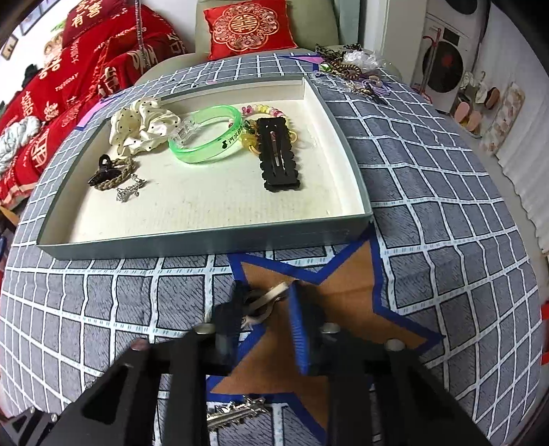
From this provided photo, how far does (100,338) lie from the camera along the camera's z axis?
0.107 meters

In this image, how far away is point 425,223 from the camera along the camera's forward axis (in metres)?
0.149

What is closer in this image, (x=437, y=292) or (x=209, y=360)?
(x=209, y=360)

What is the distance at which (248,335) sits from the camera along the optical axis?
115 mm

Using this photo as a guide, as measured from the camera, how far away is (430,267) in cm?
12.9

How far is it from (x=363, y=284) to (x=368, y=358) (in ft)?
0.237

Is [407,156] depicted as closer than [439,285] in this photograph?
No

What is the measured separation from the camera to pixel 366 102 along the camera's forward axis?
24.9cm

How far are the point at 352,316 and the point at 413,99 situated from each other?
0.384m

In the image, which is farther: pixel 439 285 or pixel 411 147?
pixel 411 147

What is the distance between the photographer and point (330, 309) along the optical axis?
12.0cm

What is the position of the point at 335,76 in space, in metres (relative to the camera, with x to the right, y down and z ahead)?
(0.107, -0.253, 0.302)

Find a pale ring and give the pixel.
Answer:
(268, 296)

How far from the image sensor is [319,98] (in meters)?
0.192

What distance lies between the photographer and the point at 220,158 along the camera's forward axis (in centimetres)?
18.9

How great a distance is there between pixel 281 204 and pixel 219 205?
0.047 meters

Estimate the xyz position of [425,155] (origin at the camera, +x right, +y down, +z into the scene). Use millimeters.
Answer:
(175, -80, 198)

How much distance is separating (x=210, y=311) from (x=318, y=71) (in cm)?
39.4

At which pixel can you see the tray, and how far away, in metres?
(208,240), 0.122 metres
